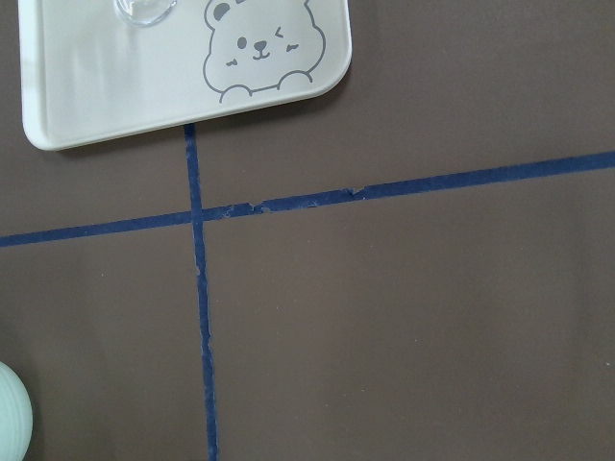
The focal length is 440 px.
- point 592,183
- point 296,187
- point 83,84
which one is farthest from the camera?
point 83,84

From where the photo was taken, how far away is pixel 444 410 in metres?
0.300

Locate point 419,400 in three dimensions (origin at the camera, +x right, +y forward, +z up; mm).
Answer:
(76, 305, -118)

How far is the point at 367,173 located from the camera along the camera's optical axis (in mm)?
321

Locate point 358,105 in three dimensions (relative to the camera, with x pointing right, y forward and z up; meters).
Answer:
(0.037, 0.325, 0.091)

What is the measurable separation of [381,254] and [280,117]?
131mm

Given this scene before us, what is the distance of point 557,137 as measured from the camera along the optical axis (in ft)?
0.931

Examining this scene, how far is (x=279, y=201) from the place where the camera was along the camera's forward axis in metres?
0.342

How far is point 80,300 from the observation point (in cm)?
39.9

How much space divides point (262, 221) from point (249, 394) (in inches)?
5.29

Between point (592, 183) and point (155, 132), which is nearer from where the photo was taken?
point (592, 183)

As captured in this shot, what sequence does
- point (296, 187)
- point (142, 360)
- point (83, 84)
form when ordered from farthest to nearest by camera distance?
point (83, 84) → point (142, 360) → point (296, 187)

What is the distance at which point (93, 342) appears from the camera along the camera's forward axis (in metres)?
0.392

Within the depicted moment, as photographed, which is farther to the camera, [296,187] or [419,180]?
[296,187]

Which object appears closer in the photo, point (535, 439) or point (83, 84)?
point (535, 439)

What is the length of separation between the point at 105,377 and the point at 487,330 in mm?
316

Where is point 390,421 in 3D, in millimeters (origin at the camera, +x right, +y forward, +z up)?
(57, 310, -134)

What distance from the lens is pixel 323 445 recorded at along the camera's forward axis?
324mm

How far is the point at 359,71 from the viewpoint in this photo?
1.068 feet

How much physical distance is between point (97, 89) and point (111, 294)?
18.3 cm

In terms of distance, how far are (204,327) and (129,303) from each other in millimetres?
75

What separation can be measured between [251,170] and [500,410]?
24.4cm

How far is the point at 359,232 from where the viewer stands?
32.2 cm
